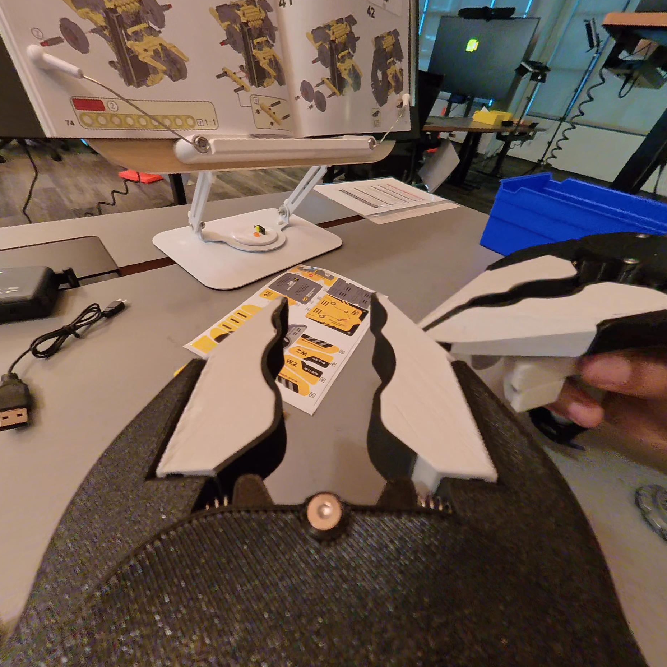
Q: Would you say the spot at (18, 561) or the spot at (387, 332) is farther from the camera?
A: spot at (18, 561)
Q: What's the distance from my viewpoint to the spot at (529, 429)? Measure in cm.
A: 23.7
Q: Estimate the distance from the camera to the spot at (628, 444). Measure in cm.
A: 23.8
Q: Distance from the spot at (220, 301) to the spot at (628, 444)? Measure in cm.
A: 38.3
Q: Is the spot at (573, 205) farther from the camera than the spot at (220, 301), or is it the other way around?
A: spot at (573, 205)
